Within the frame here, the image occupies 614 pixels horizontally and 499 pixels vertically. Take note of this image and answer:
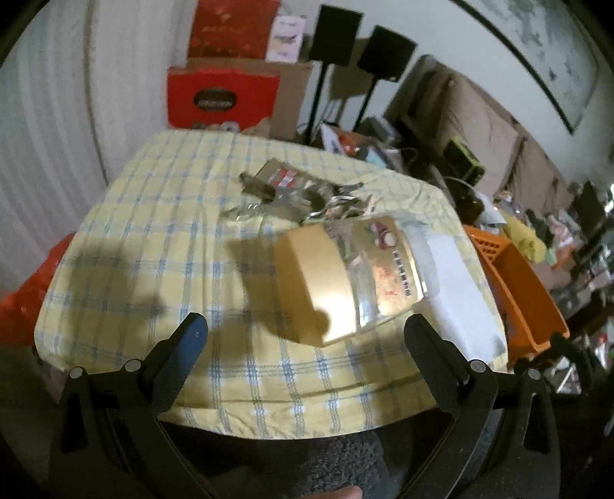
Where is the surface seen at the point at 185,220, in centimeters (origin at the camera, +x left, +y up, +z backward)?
(12.7, 2.7, -22.7)

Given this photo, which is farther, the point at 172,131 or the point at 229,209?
the point at 172,131

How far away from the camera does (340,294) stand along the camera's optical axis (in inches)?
5.96

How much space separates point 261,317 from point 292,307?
0.092ft

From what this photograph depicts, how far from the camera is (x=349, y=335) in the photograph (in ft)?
0.492

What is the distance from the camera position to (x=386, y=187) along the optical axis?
36.5cm

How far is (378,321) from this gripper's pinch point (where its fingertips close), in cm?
6.3

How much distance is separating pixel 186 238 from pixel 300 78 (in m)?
0.596

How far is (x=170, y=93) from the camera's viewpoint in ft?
1.441

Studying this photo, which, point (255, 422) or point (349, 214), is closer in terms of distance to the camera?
point (255, 422)

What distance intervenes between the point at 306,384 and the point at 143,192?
0.274m

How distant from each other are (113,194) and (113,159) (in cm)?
11.6

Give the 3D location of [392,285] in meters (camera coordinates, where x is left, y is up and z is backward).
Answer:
(-0.066, -0.030, -0.168)

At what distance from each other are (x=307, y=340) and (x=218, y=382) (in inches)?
3.00

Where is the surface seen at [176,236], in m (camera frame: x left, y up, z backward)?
(0.130, 0.010, -0.214)

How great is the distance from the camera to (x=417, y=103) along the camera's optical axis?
2.857 feet

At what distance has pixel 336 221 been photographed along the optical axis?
0.583ft

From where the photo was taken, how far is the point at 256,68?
1.641 ft

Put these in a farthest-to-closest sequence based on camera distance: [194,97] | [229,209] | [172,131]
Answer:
[194,97]
[172,131]
[229,209]

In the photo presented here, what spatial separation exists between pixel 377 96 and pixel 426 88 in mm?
256

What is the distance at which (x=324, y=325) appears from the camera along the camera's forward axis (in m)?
0.144

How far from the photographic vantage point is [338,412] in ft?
0.500

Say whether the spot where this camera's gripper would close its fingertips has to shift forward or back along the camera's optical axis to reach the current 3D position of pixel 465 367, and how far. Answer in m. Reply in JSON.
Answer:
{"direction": "back", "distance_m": 0.071}

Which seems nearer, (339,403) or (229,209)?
(339,403)

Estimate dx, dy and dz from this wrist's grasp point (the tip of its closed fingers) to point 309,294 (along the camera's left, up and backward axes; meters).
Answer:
(-0.003, 0.004, -0.016)

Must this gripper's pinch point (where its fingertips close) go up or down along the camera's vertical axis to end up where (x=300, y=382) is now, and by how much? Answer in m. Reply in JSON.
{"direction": "down", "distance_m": 0.071}

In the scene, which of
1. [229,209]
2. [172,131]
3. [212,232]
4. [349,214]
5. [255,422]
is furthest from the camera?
[172,131]
